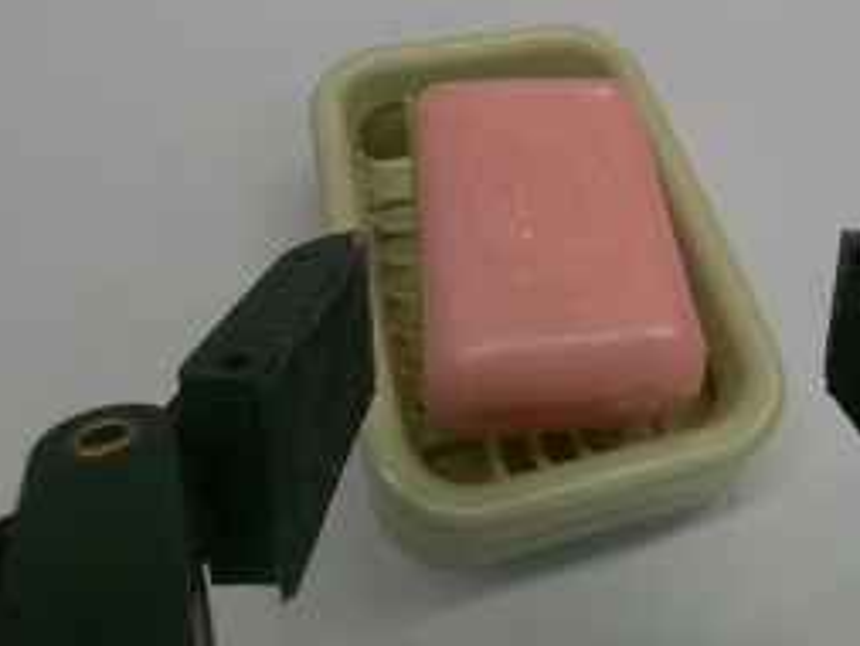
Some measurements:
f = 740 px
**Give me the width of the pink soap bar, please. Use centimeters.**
5.3 cm

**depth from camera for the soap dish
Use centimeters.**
14.3 cm

